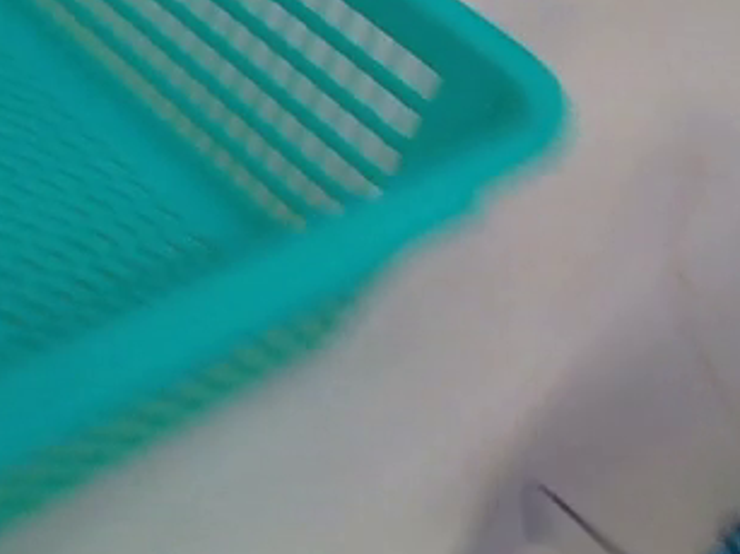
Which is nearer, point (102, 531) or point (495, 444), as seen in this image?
point (102, 531)

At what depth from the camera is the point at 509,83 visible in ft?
0.841

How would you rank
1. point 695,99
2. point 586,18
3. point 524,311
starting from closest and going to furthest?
point 524,311, point 695,99, point 586,18

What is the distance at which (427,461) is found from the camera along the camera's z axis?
28.9cm

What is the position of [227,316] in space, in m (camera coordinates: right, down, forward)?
(-0.025, 0.007, 0.170)

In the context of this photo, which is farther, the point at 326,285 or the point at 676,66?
the point at 676,66

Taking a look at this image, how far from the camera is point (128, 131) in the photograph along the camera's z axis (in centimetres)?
35.3

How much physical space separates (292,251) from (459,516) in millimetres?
126

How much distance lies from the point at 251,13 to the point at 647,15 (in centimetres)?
29.8

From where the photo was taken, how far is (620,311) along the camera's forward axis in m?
0.357

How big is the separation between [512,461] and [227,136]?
5.73 inches

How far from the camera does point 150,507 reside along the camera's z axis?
256mm

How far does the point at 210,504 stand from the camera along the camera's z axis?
261mm

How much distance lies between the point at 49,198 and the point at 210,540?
0.136 m

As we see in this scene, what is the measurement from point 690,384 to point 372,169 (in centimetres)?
14.2

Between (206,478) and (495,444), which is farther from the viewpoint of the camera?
(495,444)

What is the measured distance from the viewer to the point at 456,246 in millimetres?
362

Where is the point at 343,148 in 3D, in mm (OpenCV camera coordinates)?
(-8, -40, 300)

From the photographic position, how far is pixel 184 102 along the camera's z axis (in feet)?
1.118

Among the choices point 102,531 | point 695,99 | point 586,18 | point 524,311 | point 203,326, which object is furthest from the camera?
point 586,18

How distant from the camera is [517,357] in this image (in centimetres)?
32.8

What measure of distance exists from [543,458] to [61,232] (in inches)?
6.81

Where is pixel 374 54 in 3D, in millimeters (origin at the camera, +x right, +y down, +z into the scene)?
(1, -65, 287)
